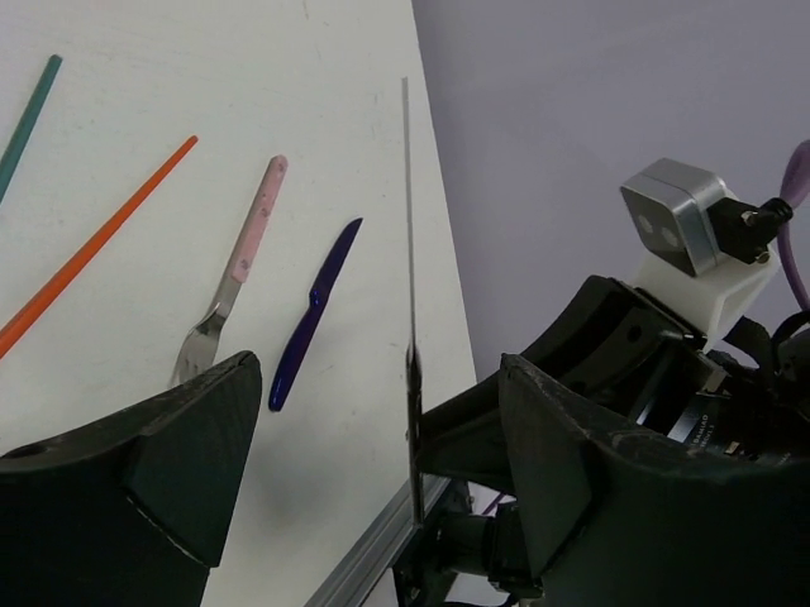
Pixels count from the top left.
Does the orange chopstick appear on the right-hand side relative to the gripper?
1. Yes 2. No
2. No
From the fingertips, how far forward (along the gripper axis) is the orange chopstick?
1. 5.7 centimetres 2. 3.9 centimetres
1. 5.7 centimetres
